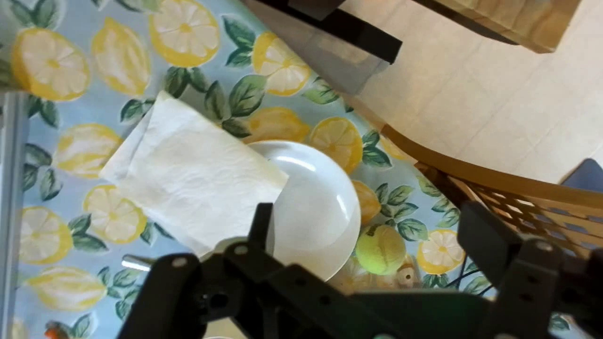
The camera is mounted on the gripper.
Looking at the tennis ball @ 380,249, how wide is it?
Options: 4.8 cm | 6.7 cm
6.7 cm
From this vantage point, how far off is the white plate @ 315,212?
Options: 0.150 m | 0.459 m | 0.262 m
0.459 m
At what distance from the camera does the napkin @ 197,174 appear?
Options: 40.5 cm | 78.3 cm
40.5 cm
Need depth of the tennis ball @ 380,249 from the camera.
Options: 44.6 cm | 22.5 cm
44.6 cm
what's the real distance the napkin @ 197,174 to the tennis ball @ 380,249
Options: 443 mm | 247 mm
247 mm
